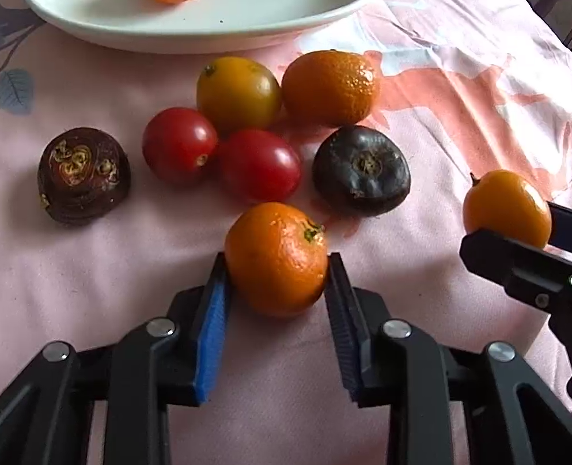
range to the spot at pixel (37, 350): 10.6 centimetres
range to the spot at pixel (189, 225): 13.6 centimetres
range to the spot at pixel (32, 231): 12.1 centimetres
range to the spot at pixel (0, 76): 14.1 centimetres
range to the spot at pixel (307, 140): 15.5 centimetres
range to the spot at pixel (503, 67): 21.9 centimetres
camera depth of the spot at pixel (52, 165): 11.4 centimetres
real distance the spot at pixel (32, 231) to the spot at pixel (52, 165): 3.1 centimetres
